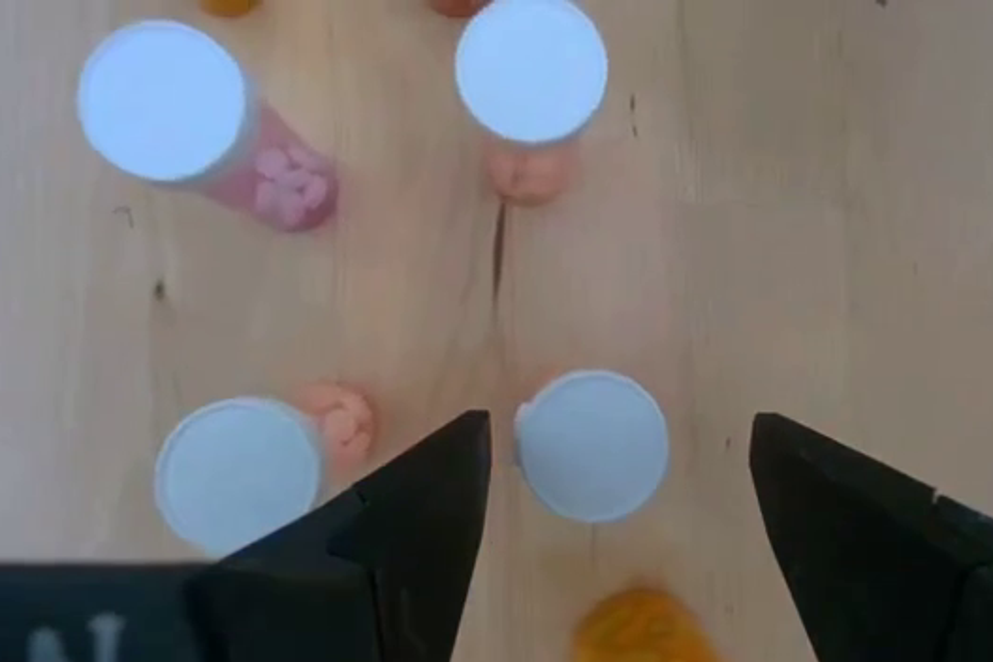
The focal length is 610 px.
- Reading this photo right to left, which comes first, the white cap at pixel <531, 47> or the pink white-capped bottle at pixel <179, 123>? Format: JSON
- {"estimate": "the white cap"}
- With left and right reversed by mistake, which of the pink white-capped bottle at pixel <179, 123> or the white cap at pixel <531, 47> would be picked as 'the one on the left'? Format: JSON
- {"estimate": "the white cap"}
